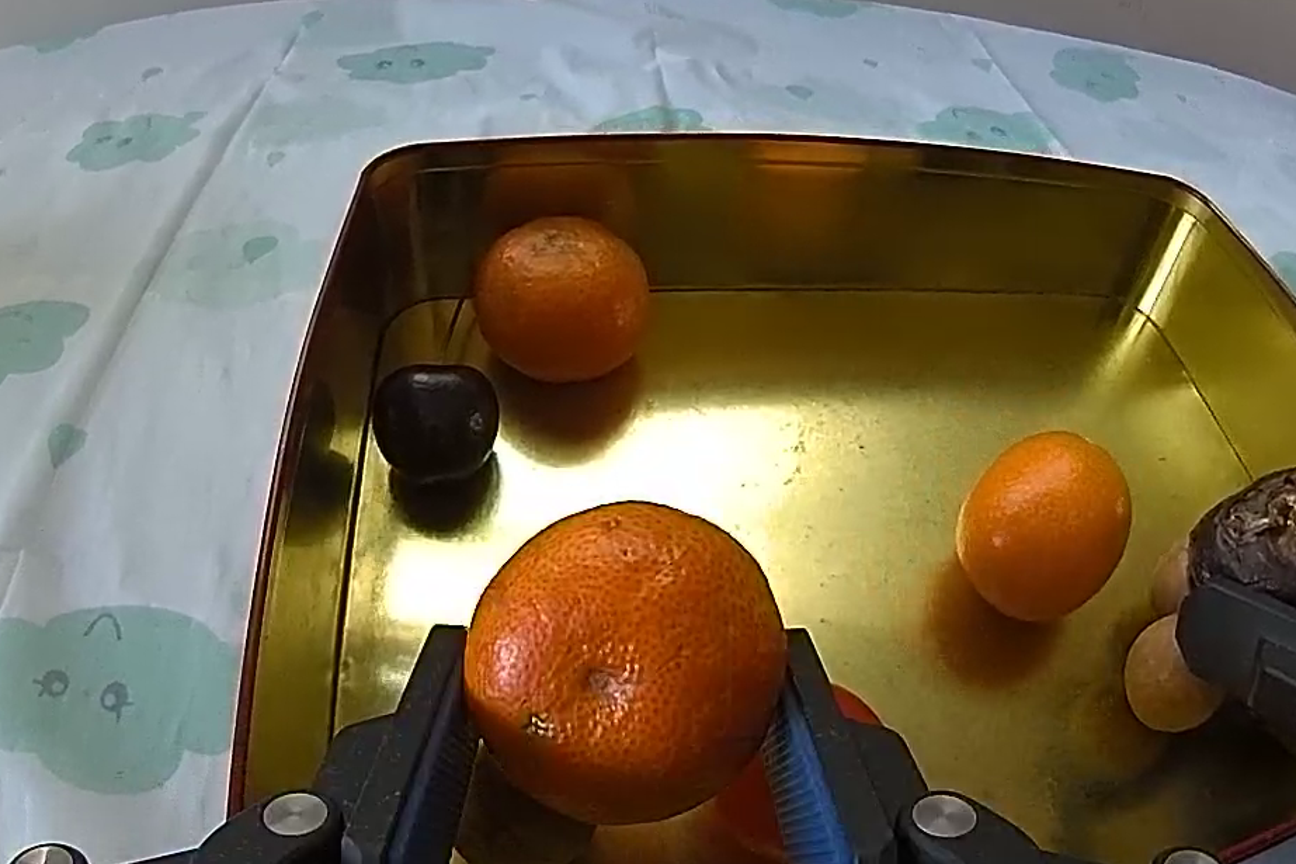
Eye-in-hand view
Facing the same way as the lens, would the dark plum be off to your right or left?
Left.
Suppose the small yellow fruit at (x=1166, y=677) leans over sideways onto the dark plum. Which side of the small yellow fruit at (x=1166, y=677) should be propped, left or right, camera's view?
Left.
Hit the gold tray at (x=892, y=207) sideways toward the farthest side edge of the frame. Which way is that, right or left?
Left.
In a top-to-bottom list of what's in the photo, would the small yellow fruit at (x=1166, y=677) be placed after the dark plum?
Yes.
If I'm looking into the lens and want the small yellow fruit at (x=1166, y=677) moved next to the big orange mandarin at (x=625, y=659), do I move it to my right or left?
Right.
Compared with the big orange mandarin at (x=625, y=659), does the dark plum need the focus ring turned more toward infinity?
Yes.
